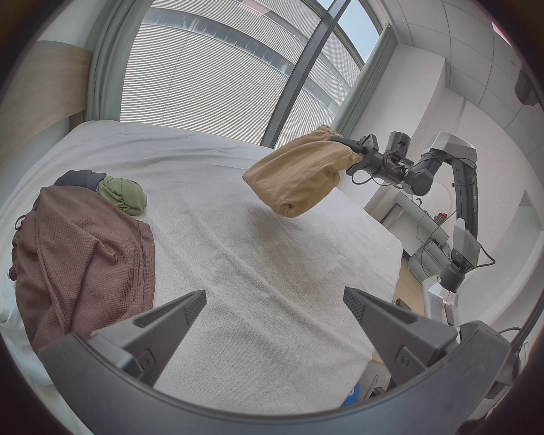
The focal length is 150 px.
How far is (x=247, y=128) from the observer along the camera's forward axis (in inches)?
50.88

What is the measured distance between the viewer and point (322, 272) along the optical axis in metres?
0.355

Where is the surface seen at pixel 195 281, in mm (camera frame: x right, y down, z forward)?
(-126, 104, 214)

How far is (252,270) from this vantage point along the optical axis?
0.914 feet

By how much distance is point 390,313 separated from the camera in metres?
0.050

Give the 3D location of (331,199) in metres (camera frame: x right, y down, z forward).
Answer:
(0.370, -0.117, 0.866)

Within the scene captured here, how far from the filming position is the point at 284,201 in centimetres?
26.0

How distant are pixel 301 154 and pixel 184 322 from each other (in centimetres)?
32.4

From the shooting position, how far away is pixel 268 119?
1.346m

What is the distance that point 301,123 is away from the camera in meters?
1.462

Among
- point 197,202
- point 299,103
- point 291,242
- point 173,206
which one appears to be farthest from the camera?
point 299,103

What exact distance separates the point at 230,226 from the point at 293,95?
1476 mm

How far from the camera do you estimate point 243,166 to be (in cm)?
67.3

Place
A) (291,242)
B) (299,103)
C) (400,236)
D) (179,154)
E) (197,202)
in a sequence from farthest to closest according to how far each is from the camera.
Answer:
1. (400,236)
2. (299,103)
3. (179,154)
4. (291,242)
5. (197,202)

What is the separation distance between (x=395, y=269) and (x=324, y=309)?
564mm

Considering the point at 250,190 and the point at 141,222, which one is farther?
the point at 250,190

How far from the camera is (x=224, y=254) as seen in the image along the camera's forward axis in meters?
0.280

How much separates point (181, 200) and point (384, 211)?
109.63 inches

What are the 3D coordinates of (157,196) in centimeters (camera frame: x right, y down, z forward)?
(-28.6, -5.5, 30.6)

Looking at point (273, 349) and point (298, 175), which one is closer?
point (273, 349)

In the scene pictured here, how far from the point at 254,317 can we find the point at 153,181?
422 mm

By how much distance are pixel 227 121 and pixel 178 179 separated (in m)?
1.065

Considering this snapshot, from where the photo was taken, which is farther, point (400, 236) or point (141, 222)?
point (400, 236)
